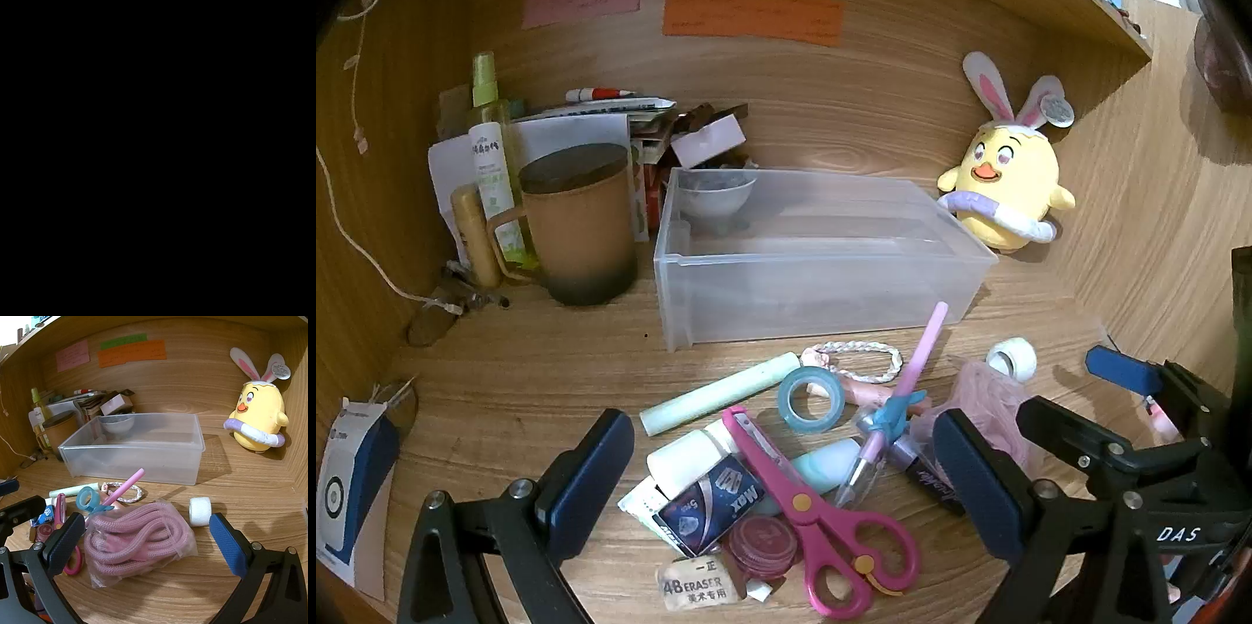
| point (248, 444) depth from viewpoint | 288mm |
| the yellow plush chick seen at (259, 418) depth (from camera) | 240mm |
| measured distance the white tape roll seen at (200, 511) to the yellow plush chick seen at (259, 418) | 241mm |
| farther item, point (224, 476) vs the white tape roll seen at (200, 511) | Point (224, 476) |
